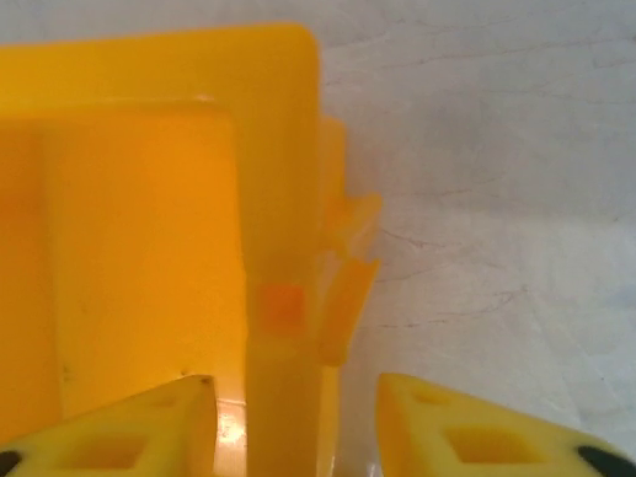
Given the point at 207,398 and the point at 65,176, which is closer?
the point at 207,398

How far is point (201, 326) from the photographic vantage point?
151 millimetres

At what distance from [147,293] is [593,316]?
12.8cm

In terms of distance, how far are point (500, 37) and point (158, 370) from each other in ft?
0.461

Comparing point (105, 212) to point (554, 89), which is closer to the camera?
point (554, 89)

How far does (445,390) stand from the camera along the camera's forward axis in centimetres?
8.4

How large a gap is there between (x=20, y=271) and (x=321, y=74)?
110 mm

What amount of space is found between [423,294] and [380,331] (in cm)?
1.7

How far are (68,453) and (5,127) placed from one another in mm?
111

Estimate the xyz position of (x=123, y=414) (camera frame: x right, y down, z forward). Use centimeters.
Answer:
(-3.0, 2.7, 7.3)

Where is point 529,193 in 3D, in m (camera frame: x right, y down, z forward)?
(0.053, -0.011, 0.125)

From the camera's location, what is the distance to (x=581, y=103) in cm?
11.8

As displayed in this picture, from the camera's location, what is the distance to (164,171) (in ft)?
0.468

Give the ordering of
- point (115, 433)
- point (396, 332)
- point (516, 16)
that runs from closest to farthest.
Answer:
point (115, 433)
point (516, 16)
point (396, 332)

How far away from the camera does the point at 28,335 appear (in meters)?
0.150

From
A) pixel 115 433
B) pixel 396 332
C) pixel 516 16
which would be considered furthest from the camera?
pixel 396 332

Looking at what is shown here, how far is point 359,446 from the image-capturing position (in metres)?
0.151

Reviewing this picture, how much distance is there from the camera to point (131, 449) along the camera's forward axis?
0.070 metres

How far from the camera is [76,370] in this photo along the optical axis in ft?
0.541

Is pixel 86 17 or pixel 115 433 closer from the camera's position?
pixel 115 433

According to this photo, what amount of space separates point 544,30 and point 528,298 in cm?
6.7

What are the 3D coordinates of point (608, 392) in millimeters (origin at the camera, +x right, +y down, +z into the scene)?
(75, 40, 131)

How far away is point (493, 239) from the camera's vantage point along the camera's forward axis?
129 mm
